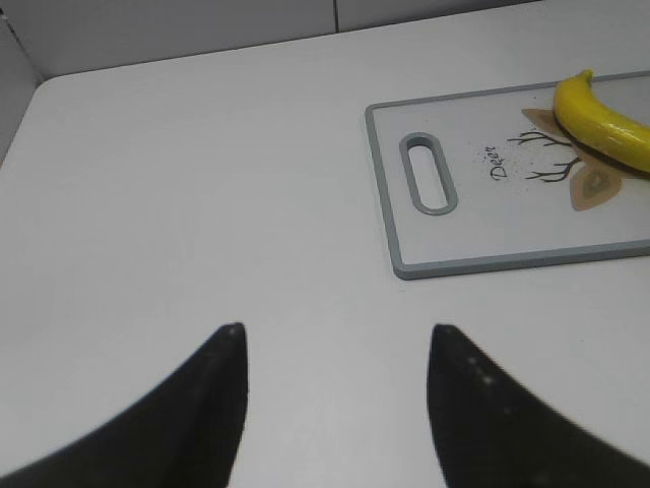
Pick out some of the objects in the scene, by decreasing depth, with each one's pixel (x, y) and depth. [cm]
1. yellow banana: [593, 124]; 45.0 cm
2. white cutting board: [527, 197]; 43.5 cm

